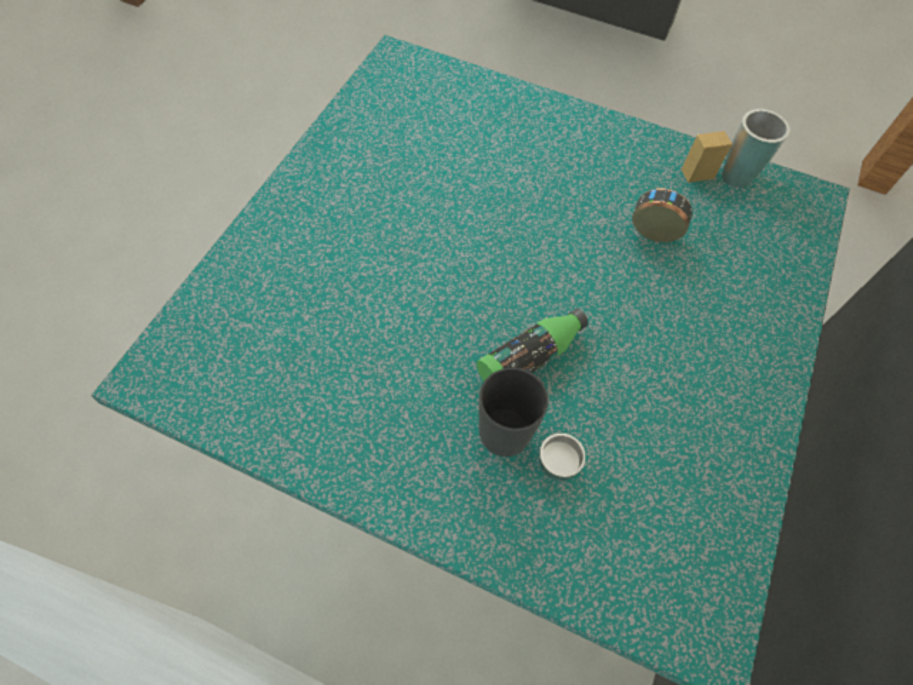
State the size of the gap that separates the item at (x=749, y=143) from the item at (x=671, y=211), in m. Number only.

0.139

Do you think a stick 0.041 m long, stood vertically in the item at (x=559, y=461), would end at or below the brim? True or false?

false

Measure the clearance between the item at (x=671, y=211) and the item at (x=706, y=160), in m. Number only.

0.112

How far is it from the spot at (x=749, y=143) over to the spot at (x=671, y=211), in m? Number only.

0.182

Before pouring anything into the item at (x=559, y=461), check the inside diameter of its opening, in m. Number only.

0.052

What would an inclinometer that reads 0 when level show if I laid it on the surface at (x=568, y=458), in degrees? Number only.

1

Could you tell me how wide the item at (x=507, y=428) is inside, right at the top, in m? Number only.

0.076

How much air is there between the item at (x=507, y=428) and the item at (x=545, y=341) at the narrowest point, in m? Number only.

0.009

